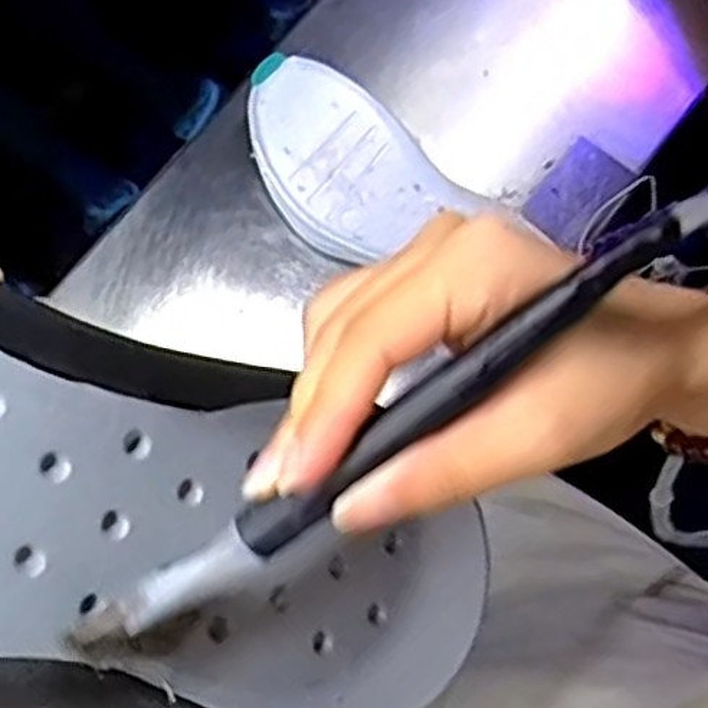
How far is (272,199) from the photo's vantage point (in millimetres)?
577

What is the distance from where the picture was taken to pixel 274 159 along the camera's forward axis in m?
0.57

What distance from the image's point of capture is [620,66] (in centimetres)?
61.9

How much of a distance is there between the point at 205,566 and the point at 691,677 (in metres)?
0.26

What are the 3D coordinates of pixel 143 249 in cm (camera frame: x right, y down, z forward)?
(-13.0, -6.4, 57.8)

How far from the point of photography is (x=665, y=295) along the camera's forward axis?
0.851ft

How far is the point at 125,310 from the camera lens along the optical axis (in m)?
0.56

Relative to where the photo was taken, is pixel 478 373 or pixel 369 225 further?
pixel 369 225

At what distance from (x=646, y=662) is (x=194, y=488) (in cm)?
24.3

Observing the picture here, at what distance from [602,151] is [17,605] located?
1.584 ft

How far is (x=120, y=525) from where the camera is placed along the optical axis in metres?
0.25

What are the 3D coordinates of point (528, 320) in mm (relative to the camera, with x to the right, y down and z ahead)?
(41, -8, 225)

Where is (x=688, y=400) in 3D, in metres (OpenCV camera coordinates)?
(0.091, 0.013, 0.264)

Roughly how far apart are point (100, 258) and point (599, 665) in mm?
365

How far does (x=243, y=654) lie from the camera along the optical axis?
276 mm

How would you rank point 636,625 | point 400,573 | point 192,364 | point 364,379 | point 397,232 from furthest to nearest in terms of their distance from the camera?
1. point 397,232
2. point 636,625
3. point 400,573
4. point 192,364
5. point 364,379

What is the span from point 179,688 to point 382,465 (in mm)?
90

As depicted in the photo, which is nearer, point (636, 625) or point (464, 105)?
point (636, 625)

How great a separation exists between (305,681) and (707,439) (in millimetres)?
144

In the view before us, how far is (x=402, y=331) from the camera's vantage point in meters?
0.22

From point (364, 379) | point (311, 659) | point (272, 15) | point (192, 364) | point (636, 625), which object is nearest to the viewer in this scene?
point (364, 379)

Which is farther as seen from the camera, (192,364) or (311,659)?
(311,659)

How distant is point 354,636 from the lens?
1.007ft
